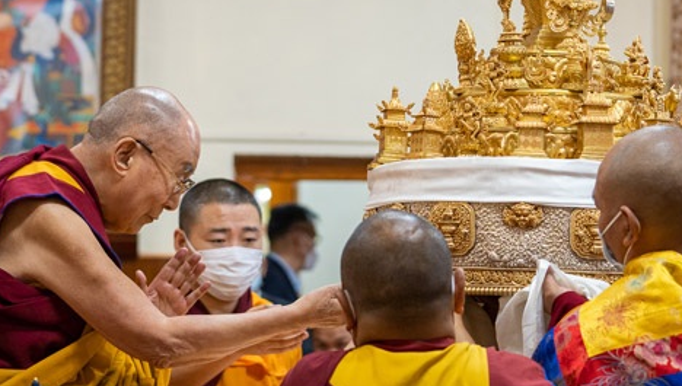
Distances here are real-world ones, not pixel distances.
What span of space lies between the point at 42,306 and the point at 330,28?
5815mm

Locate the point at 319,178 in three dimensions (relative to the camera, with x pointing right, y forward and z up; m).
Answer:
(-0.14, 9.15, 0.10)

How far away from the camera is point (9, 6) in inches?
347

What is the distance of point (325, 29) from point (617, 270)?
552 cm

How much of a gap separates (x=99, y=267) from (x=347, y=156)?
18.7ft

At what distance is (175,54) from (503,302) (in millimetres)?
5518

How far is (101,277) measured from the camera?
3367mm

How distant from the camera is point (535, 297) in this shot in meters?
3.36

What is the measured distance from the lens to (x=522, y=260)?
370 cm

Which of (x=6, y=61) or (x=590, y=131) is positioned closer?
(x=590, y=131)

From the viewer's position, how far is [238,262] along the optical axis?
482 cm

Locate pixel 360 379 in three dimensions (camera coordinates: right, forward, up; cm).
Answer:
(4, 263, -36)

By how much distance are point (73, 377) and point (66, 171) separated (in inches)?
21.7

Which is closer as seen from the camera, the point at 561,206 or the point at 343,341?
the point at 561,206

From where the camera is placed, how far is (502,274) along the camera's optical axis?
3711mm

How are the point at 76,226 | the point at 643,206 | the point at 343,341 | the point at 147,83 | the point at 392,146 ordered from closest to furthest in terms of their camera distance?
the point at 643,206 < the point at 76,226 < the point at 392,146 < the point at 343,341 < the point at 147,83

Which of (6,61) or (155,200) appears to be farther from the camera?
(6,61)

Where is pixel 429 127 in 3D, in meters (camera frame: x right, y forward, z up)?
(0.26, 4.01, 0.20)

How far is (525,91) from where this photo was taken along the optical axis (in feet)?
13.3

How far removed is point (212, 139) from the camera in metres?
8.86

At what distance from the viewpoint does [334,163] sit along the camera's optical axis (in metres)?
9.08

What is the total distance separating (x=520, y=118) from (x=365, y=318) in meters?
1.36

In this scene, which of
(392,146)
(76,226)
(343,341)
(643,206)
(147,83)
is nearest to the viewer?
(643,206)
